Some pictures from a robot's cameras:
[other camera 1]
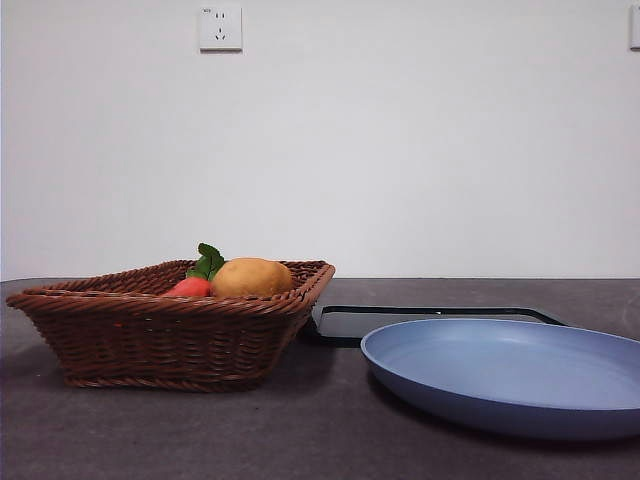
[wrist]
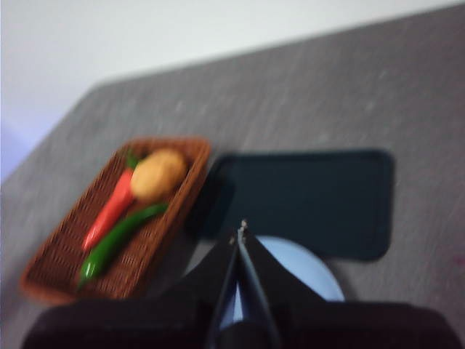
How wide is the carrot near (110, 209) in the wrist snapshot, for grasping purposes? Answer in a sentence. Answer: The physical width of the carrot near (110, 209) in the wrist snapshot comes out to 2.9 centimetres.
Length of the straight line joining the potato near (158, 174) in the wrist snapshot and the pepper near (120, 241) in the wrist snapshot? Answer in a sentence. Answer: The distance of the potato near (158, 174) in the wrist snapshot from the pepper near (120, 241) in the wrist snapshot is about 10.9 centimetres.
